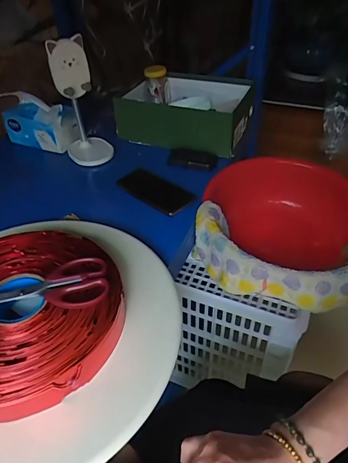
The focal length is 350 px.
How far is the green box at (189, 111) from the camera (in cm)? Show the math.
Opposite edges: (113, 100), (252, 113)
Real size ≈ 35.7 cm
Size in pixels = √((252 - 113)² + (113 - 100)²) = 140 px
Distance from the camera = focal length × real size / size in pixels = 350 × 35.7 / 140 = 89.3 cm
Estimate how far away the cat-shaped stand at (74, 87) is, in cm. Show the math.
Opposite edges: (59, 39), (95, 166)
Real size ≈ 28.9 cm
Size in pixels = √((95 - 59)² + (166 - 39)²) = 132 px
Distance from the camera = focal length × real size / size in pixels = 350 × 28.9 / 132 = 76.6 cm
